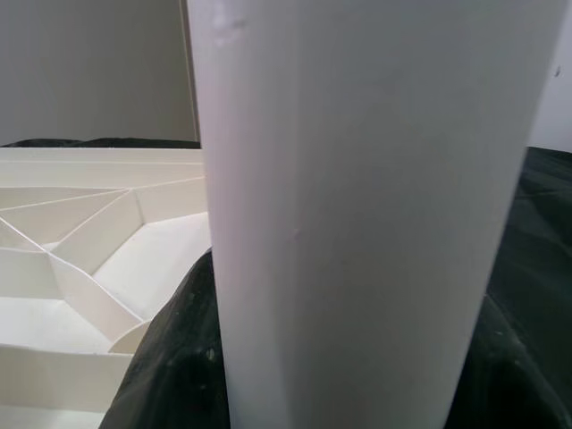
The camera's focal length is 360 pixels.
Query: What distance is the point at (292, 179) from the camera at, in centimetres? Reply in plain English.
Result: The camera sees the point at (292, 179) at a depth of 5.0 cm.
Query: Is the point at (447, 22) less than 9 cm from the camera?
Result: yes
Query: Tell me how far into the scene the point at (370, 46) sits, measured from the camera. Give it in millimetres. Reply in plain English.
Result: In this image, the depth of the point at (370, 46) is roughly 43 mm.
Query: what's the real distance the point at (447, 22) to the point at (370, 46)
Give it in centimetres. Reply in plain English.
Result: Taking depth into account, the point at (447, 22) and the point at (370, 46) are 0.9 cm apart.
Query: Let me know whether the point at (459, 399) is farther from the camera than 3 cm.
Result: yes
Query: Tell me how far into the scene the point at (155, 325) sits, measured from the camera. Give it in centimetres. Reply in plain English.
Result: Looking through the camera, the point at (155, 325) is about 6.5 cm away.
